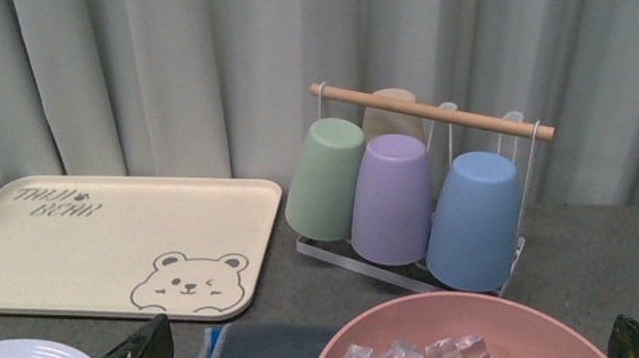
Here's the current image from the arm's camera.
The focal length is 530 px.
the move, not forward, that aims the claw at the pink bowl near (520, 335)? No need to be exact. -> Correction is 125 millimetres to the right and 203 millimetres down.
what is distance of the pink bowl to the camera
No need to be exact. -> 385 millimetres or so.
